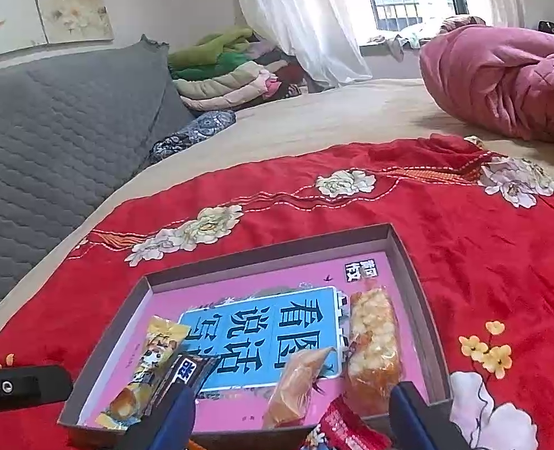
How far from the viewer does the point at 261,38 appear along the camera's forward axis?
240.6cm

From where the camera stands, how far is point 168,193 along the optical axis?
2.451 feet

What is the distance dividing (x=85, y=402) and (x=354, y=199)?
16.23 inches

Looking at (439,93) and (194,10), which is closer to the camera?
(439,93)

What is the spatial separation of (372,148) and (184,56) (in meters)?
1.600

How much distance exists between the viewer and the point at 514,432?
145 mm

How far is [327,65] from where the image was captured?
2468mm

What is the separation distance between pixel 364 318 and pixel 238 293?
0.610 feet

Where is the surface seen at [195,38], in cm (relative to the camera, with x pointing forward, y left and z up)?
(217.2, 57.0, 133.6)

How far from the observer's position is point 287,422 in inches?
7.35

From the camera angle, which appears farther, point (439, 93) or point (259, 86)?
point (259, 86)

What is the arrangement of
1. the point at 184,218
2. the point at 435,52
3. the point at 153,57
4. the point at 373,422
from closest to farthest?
the point at 373,422 < the point at 184,218 < the point at 435,52 < the point at 153,57

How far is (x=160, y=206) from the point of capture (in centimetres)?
69.8

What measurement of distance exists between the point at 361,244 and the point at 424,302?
0.135 m

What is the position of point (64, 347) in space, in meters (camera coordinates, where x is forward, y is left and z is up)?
(0.352, 0.264, -0.135)

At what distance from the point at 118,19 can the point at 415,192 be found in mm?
2013

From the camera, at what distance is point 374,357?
18.2 cm

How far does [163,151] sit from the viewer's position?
1298 millimetres

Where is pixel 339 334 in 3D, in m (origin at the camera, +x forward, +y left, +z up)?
(0.273, -0.051, -0.089)

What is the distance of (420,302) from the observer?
0.249 metres

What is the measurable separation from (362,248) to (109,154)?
1065 mm

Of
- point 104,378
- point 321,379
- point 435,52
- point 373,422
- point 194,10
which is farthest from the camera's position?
point 194,10

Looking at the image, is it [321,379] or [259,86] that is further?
[259,86]
